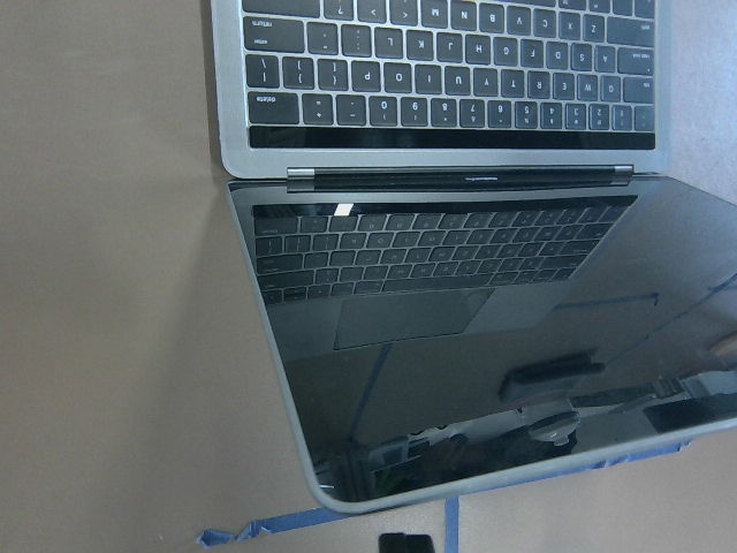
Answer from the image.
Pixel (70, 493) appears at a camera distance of 27.7 cm.
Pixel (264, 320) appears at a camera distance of 17.1 cm.
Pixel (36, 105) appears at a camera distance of 25.4 cm.
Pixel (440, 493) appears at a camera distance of 11.8 cm.
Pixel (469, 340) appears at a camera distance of 17.2 cm.
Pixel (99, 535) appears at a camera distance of 28.4 cm.
